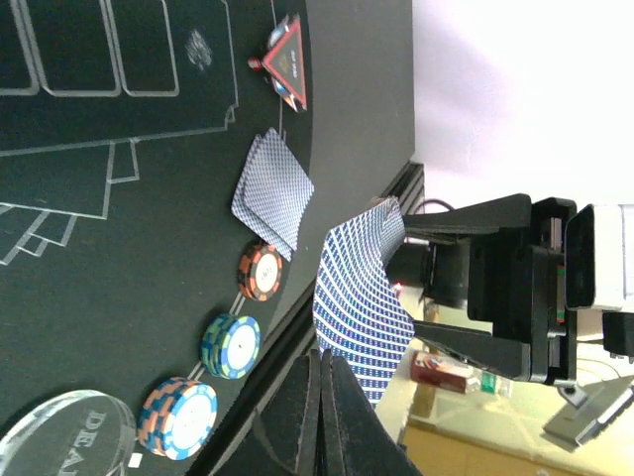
Prompt: What is the distance between the camera and the red marker at (287, 64)? Tell me briefly.
Response: It's 27.8 centimetres away.

Prompt: I'd like to know which is nearer the camera: the spot at (448, 145) or the spot at (516, 256). Tell me briefly.
Response: I'd say the spot at (516, 256).

Prompt: How long would a straight line from the spot at (516, 256) to the red marker at (287, 64) be? Tell me briefly.
Response: Somewhere around 19.9 centimetres.

Prompt: How much extra depth does the spot at (290, 311) have over the spot at (185, 167)? Tell me briefly.
Response: It's 15.1 centimetres deeper.

Prompt: Compare the depth of the spot at (407, 172) and the spot at (494, 418); which is closer to the camera? Tell me briefly.
Response: The spot at (407, 172) is closer to the camera.

Prompt: Tell me the distance between the camera and the spot at (421, 94). Tell me briefly.
Response: Roughly 71.2 centimetres.

